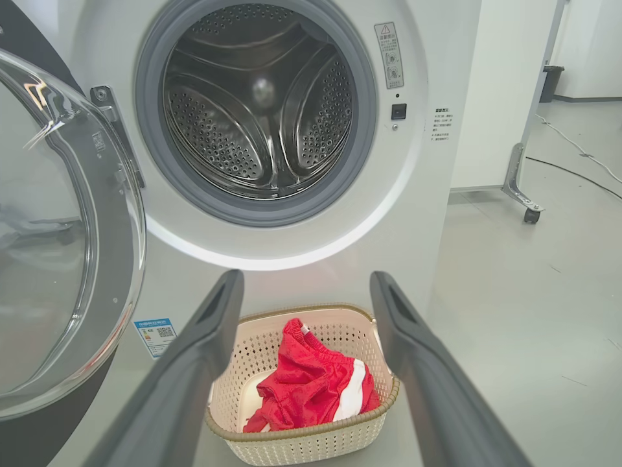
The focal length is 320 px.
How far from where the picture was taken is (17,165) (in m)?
0.249

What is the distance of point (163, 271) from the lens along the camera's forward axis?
53.5 cm

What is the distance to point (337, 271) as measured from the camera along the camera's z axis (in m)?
0.573

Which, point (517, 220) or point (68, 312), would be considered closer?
point (68, 312)

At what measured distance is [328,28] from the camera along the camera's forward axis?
0.378 m

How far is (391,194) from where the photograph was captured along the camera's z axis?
0.514 metres

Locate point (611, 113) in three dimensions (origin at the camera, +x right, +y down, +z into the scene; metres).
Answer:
(2.352, -0.935, 2.372)

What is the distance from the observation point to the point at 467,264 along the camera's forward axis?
2.918ft

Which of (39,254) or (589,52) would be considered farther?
(589,52)

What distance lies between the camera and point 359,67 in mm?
411

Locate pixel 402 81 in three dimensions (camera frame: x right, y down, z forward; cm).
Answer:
(12.5, -20.7, 43.1)

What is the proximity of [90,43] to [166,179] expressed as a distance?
0.610ft

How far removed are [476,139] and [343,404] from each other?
0.964 metres

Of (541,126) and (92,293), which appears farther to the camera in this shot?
(541,126)

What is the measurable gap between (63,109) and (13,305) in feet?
0.534

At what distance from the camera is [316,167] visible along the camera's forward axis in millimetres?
508

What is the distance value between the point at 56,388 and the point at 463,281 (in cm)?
83.6

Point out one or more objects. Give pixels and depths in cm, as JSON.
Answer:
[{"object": "open door", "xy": [1, 227], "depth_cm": 24.1}, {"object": "clothes", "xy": [313, 382], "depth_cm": 47.1}, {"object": "basket", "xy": [300, 440], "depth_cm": 39.8}]
